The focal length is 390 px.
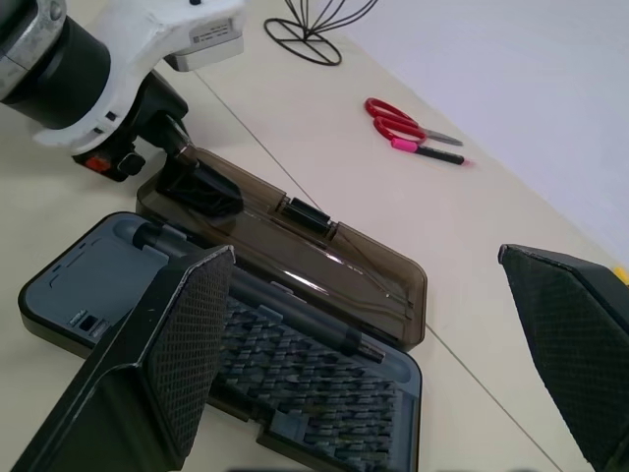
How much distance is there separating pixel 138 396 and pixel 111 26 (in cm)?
20.2

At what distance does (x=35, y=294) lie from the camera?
0.169 m

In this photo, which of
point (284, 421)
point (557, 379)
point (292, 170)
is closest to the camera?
point (557, 379)

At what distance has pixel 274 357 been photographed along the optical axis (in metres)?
0.203

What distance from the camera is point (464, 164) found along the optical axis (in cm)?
54.8

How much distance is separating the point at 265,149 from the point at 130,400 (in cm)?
31.8

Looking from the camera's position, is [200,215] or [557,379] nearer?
[557,379]

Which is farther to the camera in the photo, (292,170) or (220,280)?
(292,170)

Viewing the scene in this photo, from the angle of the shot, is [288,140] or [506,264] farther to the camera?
[288,140]

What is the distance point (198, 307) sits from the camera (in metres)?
0.077

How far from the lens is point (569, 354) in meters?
0.074

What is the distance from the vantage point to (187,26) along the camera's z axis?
0.194 metres

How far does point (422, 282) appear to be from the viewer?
307 millimetres

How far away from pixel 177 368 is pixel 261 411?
0.133m

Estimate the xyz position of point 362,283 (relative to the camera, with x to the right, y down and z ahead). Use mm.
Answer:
(37, 34, 279)

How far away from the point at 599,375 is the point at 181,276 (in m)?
0.076

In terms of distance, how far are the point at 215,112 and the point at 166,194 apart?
5.99 inches

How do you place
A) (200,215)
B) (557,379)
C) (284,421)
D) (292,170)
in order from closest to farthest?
(557,379) → (284,421) → (200,215) → (292,170)

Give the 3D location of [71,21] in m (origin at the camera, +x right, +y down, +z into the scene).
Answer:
(-0.109, -0.098, 0.174)

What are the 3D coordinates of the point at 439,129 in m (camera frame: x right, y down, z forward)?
(0.203, -0.168, 0.606)

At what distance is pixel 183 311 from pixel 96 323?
0.420 ft

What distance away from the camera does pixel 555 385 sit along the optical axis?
0.258 feet

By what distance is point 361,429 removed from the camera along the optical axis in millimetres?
196
